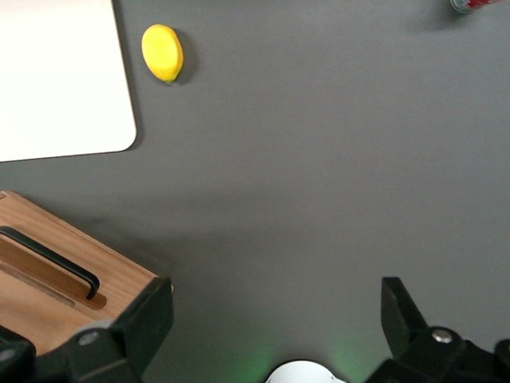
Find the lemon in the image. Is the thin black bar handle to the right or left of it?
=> left
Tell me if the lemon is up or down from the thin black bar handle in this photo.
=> up
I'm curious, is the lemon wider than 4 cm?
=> yes
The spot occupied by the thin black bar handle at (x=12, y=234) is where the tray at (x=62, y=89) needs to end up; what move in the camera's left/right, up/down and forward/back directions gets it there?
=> 1.9 cm left, 22.3 cm down and 8.0 cm back
